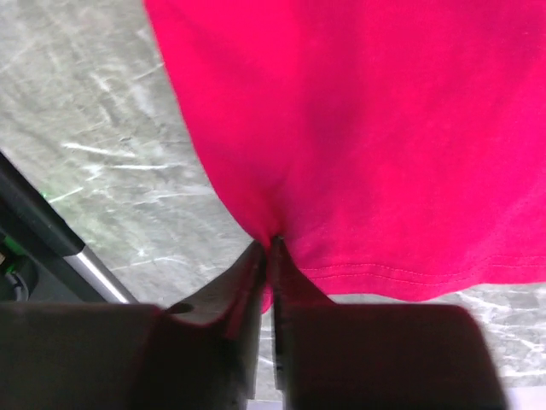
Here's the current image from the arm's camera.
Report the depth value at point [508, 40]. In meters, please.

0.089

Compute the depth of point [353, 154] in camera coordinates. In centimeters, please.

11.5

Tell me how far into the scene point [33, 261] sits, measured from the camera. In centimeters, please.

14.5

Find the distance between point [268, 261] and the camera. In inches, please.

5.2

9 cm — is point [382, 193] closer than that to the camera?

no

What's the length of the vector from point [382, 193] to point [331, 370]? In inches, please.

4.1

